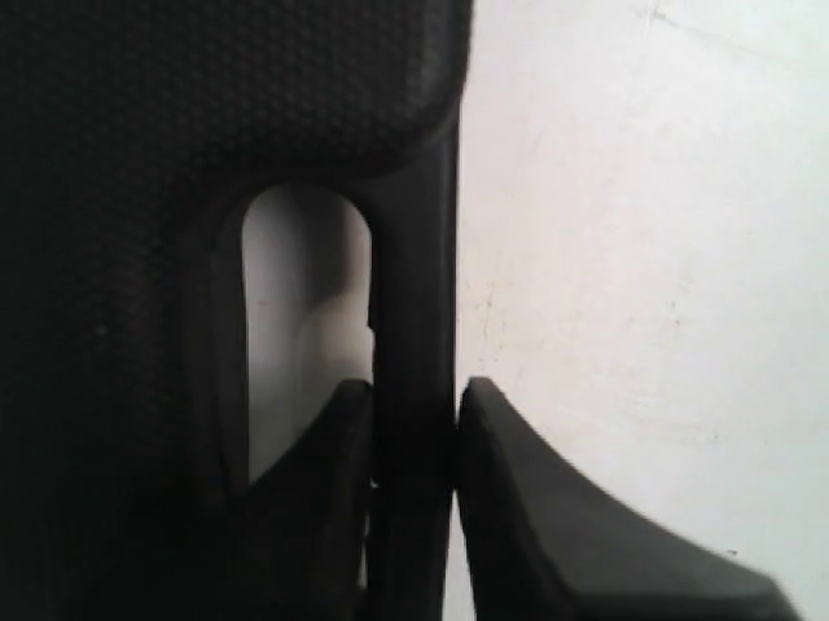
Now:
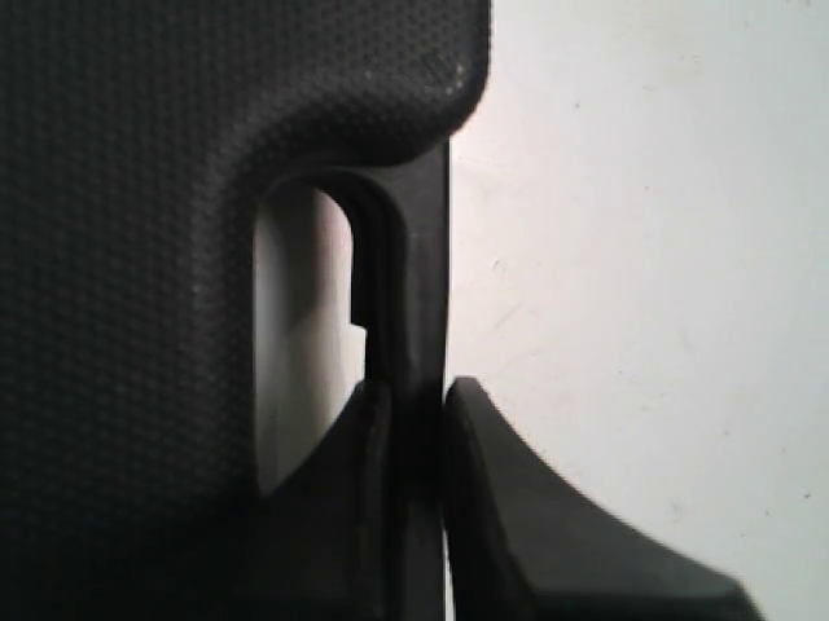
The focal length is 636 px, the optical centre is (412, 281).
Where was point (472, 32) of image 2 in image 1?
moved
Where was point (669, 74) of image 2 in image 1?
out of view
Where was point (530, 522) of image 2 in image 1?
on the gripper
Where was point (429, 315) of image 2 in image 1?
moved
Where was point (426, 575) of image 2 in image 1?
moved
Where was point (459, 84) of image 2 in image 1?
moved
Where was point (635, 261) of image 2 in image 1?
out of view
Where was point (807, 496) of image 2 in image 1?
out of view
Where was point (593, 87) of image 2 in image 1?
out of view
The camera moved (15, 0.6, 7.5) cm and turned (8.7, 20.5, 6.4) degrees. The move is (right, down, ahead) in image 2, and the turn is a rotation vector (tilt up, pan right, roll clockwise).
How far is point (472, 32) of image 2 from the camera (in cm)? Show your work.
Same point in image 1: it moved, so can't triangulate
Estimated depth: about 8.1 cm
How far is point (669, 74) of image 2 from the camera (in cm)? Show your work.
Same point in image 1: out of view, so can't triangulate
Estimated depth: about 18.6 cm
